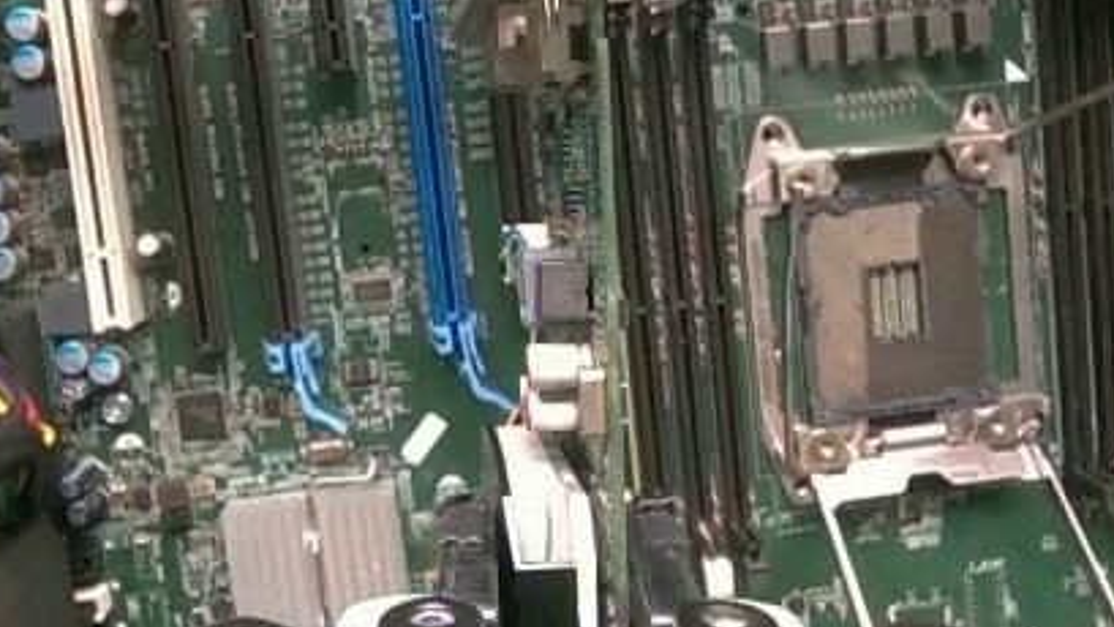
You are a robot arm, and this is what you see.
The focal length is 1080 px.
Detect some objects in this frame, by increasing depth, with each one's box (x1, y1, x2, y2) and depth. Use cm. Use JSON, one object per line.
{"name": "black memory slot", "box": [488, 90, 542, 226], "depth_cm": 26.4}
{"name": "black memory slot", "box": [640, 19, 730, 556], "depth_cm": 27.3}
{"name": "black memory slot", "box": [607, 5, 686, 499], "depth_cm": 27.8}
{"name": "metal CPU socket", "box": [793, 191, 997, 425], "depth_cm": 28.1}

